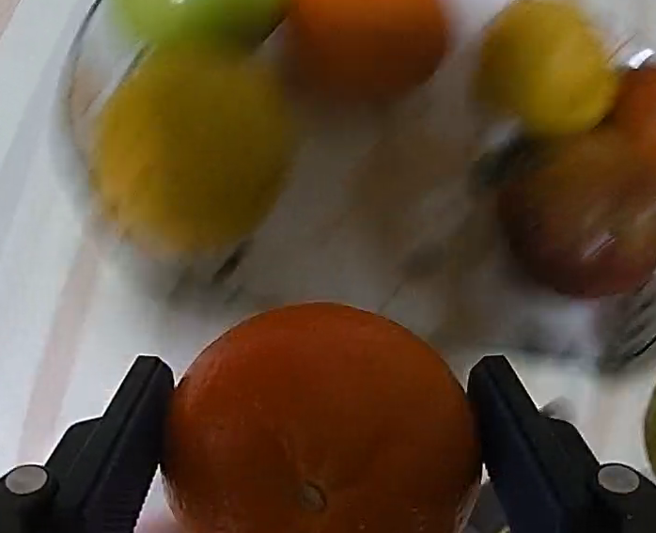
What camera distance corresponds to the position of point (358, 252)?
0.715 feet

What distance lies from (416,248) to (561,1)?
11.4cm

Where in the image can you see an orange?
[323, 453]

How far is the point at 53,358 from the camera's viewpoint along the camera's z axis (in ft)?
0.66

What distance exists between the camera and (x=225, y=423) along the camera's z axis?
0.09 m

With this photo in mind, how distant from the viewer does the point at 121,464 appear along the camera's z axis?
0.09 metres

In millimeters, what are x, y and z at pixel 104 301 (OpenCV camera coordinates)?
(-84, 14, 207)

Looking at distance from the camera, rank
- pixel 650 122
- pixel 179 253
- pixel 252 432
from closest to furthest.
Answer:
pixel 252 432 → pixel 179 253 → pixel 650 122

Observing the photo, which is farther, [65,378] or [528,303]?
[528,303]

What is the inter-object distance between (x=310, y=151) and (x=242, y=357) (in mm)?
134

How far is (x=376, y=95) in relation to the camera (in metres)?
0.21

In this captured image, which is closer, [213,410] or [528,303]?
[213,410]

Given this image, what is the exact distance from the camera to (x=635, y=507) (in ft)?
0.24

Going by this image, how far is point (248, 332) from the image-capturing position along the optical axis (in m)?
0.11

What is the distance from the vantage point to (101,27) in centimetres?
19.2

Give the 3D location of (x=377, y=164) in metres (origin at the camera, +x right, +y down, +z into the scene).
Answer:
(0.020, -0.040, 0.226)

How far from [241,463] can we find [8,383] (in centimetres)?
15.1
